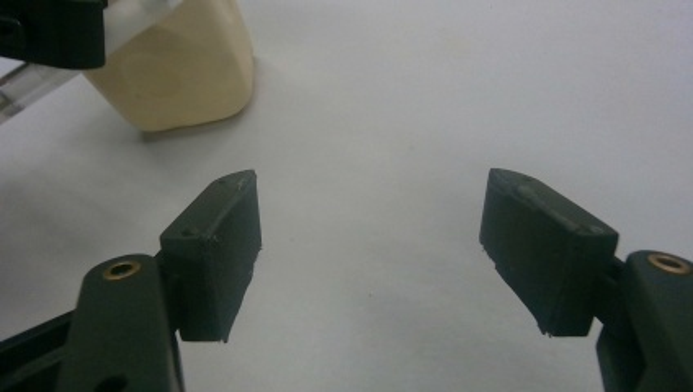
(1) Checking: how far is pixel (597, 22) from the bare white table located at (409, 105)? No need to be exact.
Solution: 148 mm
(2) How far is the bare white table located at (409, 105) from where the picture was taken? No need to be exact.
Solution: 219 mm
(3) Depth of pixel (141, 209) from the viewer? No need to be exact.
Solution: 201 mm
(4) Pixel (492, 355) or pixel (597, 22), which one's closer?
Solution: pixel (492, 355)
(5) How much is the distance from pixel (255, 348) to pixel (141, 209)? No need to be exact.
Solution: 108 mm
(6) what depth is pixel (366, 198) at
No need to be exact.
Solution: 188 mm
